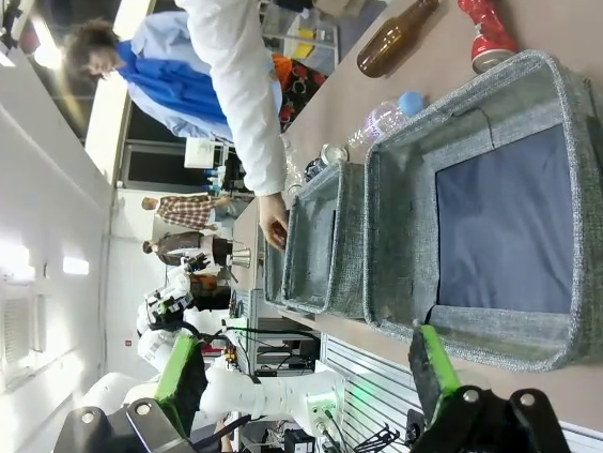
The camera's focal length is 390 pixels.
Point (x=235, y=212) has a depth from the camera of 17.5 feet.
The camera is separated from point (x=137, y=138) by 18.0 feet.
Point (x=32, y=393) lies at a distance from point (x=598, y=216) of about 12.2 feet.
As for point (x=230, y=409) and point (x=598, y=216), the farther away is point (x=230, y=409).
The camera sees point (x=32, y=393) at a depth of 8.3 feet.
